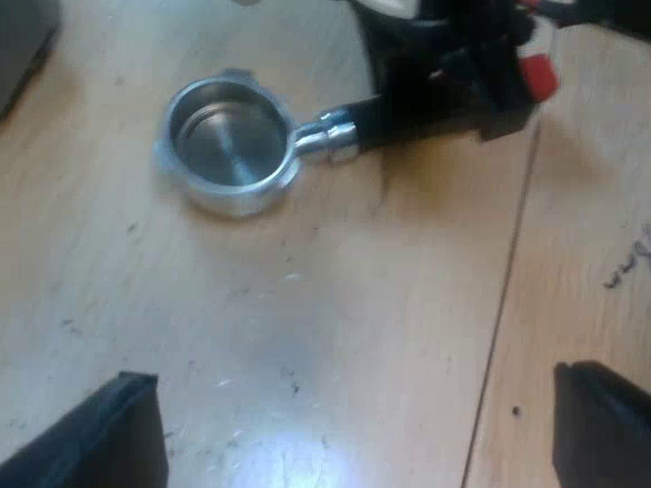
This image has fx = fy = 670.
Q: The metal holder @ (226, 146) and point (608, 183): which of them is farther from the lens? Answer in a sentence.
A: Of the metal holder @ (226, 146) and point (608, 183), the one farther from the camera is point (608, 183).
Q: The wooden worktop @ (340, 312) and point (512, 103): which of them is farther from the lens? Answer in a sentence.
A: Of the wooden worktop @ (340, 312) and point (512, 103), the one farther from the camera is the wooden worktop @ (340, 312).
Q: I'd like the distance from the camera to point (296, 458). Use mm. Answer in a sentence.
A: Looking through the camera, point (296, 458) is about 281 mm away.
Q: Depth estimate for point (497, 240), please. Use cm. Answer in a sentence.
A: Along the camera's viewing axis, point (497, 240) is 33.8 cm out.
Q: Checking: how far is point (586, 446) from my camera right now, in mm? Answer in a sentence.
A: The estimated depth of point (586, 446) from the camera is 106 mm.
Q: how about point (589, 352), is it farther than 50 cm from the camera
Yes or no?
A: no
